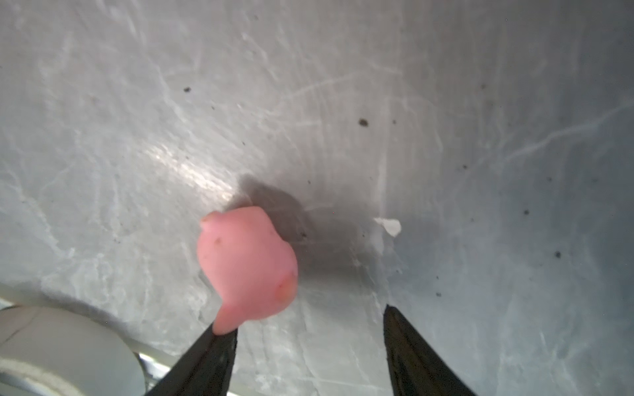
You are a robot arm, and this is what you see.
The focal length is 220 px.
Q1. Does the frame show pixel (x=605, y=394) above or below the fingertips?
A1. below

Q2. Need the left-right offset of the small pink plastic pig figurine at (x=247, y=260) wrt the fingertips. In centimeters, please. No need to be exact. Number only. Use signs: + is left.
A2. 2

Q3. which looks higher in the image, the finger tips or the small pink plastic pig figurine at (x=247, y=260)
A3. the small pink plastic pig figurine at (x=247, y=260)

